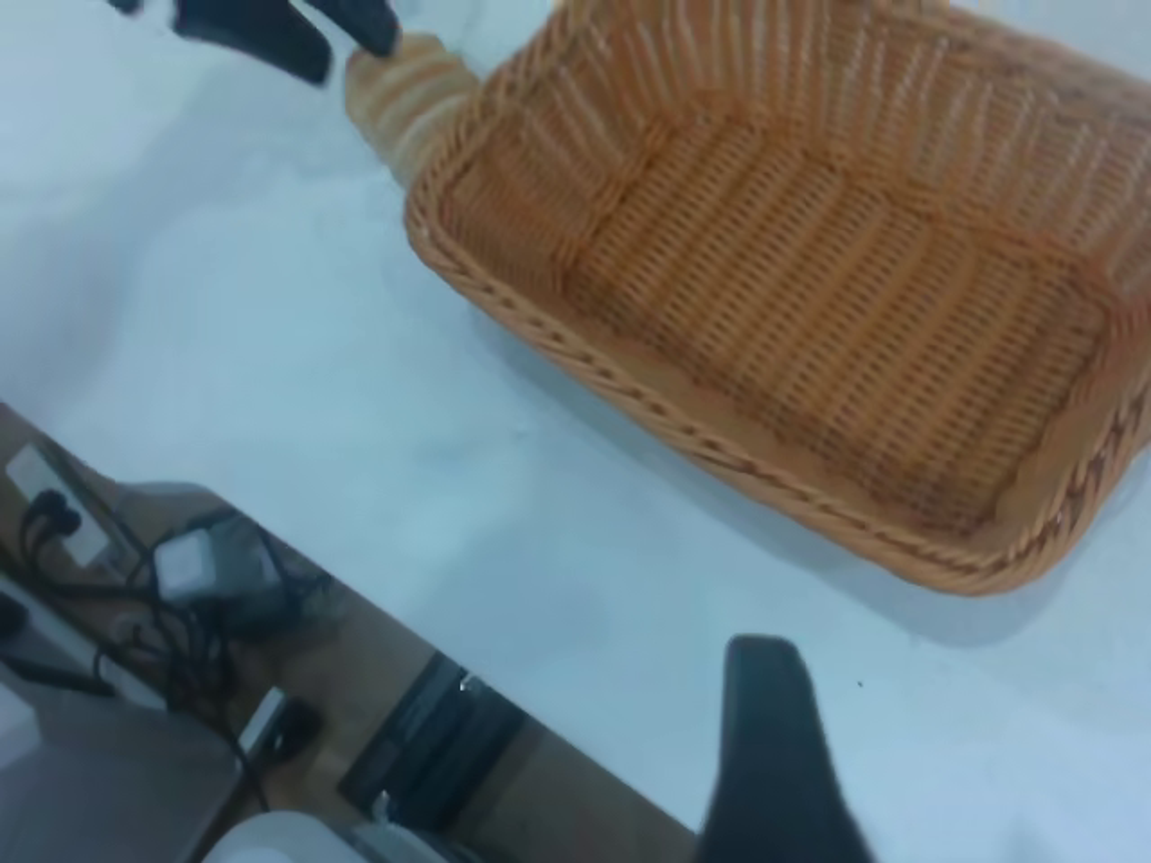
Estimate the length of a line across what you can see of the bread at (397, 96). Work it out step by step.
Real span ≈ 6.3 cm
Edge pixels: (366, 141), (438, 40)
Span in pixels = √((438 − 366)² + (141 − 40)²) = 124 px
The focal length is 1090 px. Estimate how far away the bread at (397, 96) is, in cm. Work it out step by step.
Distance from the camera = focal length × real span ÷ span in pixels = 1090 × 6.3 ÷ 124 = 55.4 cm
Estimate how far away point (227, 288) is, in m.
0.581
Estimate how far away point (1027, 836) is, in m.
0.407
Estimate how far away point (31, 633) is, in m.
1.547
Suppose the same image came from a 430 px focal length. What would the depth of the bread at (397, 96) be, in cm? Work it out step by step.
Distance from the camera = focal length × real span ÷ span in pixels = 430 × 6.3 ÷ 124 = 21.8 cm
